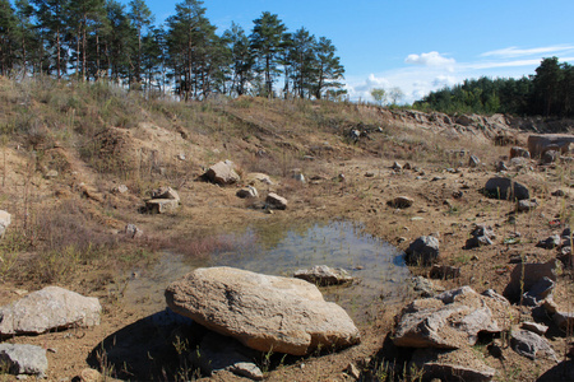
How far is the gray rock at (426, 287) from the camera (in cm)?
450.6
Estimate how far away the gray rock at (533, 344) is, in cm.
289.4
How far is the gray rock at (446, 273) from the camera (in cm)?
489.5
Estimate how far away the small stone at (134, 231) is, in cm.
629.3
